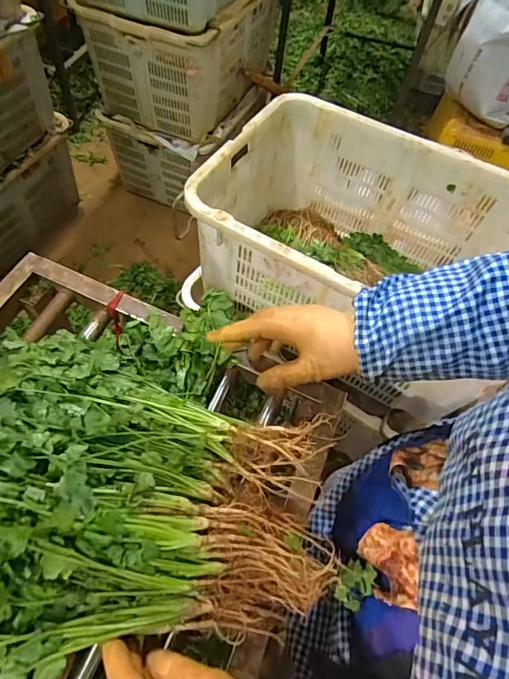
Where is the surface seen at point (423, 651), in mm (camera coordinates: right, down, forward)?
(91, 166, 257)

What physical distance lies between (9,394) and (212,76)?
3.741 feet

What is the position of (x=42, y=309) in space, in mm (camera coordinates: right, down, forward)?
(-277, -43, 546)

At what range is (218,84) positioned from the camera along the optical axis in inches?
49.67

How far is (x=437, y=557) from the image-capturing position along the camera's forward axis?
0.27 metres

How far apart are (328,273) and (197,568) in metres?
0.46

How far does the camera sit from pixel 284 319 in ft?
1.40

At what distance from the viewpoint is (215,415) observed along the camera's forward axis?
1.401 feet

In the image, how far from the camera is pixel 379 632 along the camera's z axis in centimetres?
39.1

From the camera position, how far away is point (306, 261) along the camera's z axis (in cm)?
69.0

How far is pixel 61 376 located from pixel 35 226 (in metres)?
1.30

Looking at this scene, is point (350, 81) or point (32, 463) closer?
point (32, 463)

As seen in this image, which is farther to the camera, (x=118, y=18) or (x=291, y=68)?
(x=291, y=68)

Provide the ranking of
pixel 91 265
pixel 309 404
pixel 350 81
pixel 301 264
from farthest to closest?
1. pixel 350 81
2. pixel 91 265
3. pixel 301 264
4. pixel 309 404

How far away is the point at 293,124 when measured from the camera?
996 millimetres

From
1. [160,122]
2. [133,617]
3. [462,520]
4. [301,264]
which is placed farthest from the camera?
[160,122]

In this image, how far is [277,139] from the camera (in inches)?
39.35

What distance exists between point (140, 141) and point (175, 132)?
0.452 feet

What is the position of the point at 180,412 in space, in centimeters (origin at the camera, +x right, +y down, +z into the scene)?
(-7.4, 6.8, 42.5)

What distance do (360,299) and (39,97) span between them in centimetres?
139.4

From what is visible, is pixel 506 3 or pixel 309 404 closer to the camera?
pixel 309 404

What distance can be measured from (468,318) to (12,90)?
138.9 cm

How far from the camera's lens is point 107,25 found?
1.10 meters
